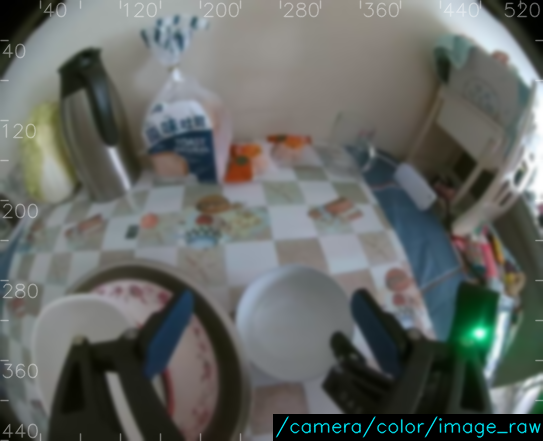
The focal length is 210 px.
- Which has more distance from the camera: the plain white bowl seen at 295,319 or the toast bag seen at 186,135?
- The toast bag, I'd say.
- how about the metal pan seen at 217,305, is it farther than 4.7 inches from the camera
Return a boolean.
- true
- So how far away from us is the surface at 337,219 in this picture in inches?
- 12.8 inches or so.
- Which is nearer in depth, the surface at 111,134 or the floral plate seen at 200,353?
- That's the floral plate seen at 200,353.
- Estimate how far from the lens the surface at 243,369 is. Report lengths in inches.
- It's about 5.5 inches away.
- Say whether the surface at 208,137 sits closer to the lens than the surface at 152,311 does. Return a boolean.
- false
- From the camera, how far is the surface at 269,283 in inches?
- The depth is 8.0 inches.
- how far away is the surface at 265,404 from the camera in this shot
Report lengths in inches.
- Estimated at 6.5 inches.
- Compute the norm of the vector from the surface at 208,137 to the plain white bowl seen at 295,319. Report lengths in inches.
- About 10.0 inches.
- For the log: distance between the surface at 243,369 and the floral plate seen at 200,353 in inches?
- approx 1.7 inches
